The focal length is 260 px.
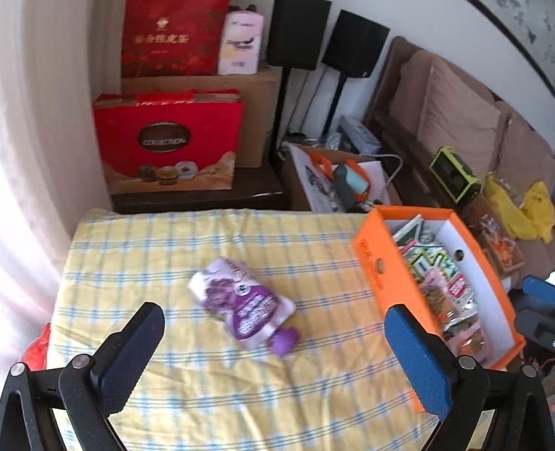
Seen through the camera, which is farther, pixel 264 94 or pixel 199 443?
pixel 264 94

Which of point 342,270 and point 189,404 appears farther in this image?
point 342,270

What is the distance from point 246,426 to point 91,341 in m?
0.173

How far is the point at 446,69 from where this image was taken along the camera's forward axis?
0.712 m

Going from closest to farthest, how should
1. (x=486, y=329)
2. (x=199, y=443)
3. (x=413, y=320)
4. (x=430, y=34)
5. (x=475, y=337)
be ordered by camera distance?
1. (x=413, y=320)
2. (x=199, y=443)
3. (x=475, y=337)
4. (x=486, y=329)
5. (x=430, y=34)

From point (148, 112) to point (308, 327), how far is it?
1.536 ft

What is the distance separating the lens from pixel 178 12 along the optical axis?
1.253ft

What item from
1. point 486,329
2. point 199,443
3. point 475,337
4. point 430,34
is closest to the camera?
point 199,443

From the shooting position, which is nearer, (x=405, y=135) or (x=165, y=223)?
(x=165, y=223)

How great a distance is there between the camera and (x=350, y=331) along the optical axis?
0.271m

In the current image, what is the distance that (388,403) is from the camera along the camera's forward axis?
8.47 inches

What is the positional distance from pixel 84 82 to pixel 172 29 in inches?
9.87

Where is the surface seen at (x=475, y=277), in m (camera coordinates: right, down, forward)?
(0.302, 0.077, 0.314)

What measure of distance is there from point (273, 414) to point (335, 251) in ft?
0.720

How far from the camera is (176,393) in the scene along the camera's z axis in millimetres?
190

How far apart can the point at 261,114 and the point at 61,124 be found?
1.519ft

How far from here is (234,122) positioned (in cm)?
51.5

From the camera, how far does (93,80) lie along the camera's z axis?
38.8 centimetres

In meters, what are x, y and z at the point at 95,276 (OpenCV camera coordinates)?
(-0.210, 0.058, 0.249)

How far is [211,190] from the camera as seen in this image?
0.637 m

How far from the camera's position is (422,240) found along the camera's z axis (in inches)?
12.48

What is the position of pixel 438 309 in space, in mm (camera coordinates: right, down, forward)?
(196, 101, 266)

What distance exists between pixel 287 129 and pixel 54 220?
93.1 centimetres
